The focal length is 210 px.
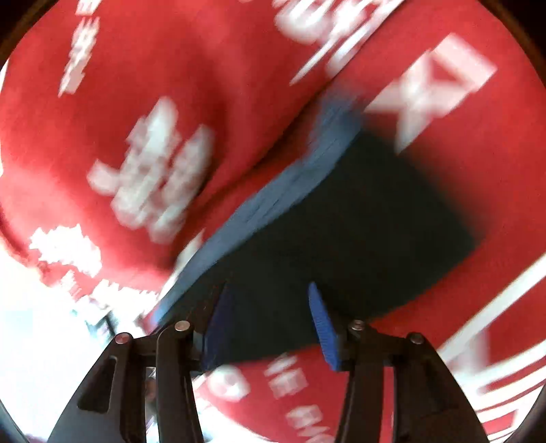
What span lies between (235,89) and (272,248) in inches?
6.22

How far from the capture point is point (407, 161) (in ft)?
0.382

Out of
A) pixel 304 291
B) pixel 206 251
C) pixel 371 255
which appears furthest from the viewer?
pixel 206 251

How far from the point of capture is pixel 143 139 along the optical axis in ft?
0.655

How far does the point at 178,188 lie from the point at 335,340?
0.252 meters

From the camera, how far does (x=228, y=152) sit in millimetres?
228

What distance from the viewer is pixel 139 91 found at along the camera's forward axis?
156mm

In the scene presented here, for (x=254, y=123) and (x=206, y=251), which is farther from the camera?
(x=206, y=251)

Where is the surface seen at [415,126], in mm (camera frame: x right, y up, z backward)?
(102, 73, -108)

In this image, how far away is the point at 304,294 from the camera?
0.597 feet

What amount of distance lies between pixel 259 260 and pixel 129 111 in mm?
222

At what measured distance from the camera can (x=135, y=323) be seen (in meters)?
0.816

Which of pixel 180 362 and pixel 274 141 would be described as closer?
pixel 180 362

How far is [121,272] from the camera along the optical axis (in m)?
0.446

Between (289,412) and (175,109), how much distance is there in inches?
14.18

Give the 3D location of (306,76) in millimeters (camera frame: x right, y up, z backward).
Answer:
(35, 140, -153)

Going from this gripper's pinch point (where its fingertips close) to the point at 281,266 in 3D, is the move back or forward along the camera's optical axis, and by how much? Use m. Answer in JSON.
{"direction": "forward", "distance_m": 0.069}

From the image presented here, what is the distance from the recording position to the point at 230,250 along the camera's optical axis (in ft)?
0.780

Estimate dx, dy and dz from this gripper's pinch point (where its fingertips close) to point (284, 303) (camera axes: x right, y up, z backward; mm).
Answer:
(14, -31, -66)

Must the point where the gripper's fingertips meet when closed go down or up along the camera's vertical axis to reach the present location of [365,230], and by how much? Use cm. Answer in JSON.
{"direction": "up", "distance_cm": 3.8}

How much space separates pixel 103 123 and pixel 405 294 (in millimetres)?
343

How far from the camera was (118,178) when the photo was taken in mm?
230

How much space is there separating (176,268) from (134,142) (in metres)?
0.283

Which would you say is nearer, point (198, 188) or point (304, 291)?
point (304, 291)

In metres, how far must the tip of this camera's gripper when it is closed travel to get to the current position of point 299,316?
0.070

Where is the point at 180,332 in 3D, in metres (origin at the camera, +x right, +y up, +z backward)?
(-0.035, -0.040, -0.073)

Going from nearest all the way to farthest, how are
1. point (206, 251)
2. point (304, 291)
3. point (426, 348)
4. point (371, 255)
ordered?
point (426, 348) < point (371, 255) < point (304, 291) < point (206, 251)
